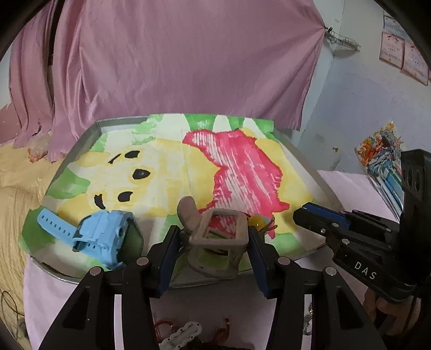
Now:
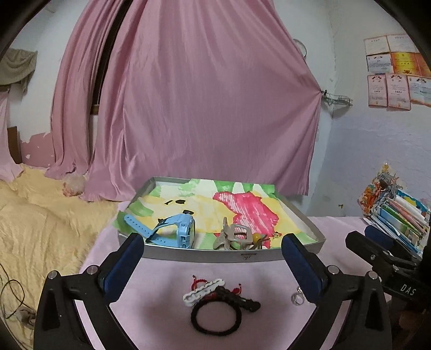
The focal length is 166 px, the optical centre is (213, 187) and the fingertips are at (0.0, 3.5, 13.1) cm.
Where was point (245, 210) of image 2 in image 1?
[233, 159]
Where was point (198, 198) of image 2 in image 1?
[160, 143]
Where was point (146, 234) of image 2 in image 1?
[69, 239]
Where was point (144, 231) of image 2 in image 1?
[66, 235]
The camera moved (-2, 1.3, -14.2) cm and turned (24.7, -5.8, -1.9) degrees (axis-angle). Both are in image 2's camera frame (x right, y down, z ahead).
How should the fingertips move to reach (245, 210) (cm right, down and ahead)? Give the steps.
Same point in image 1: (233, 159)
Lens distortion: small
Without the rotation = (233, 159) rotated by (-24.7, 5.8, 1.9) degrees = (251, 233)
Disparity in y = 233 − 210 = 23 px
Pixels from centre = 233 − 187 = 46 px
Depth = (focal length × move down − pixels from centre × move ahead) / disparity = (166 × 1.3 − 46 × (-14.2)) / 23 = (215.8 − (-653.2)) / 23 = 869 / 23 = 37.8 cm
Right of the camera ≈ 7.6 cm
Down from the camera ≈ 5.2 cm
From the fingertips = (right, down, depth) − fingertips = (7.6, 5.2, 37.8) − (0.0, 3.5, 13.1) = (7.6, 1.7, 24.7) cm
Between the fingers? no
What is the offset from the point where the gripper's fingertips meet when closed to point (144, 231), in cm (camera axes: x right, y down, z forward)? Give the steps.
Same point in image 1: (66, 235)
Lens distortion: too large to triangulate
Depth ≈ 23.0 cm
Right of the camera ≈ -10.3 cm
Down from the camera ≈ 6.6 cm
From the fingertips = (right, down, depth) − fingertips = (-10.3, 6.6, 23.0) − (0.0, 3.5, 13.1) = (-10.3, 3.1, 9.9) cm
Between the fingers? no
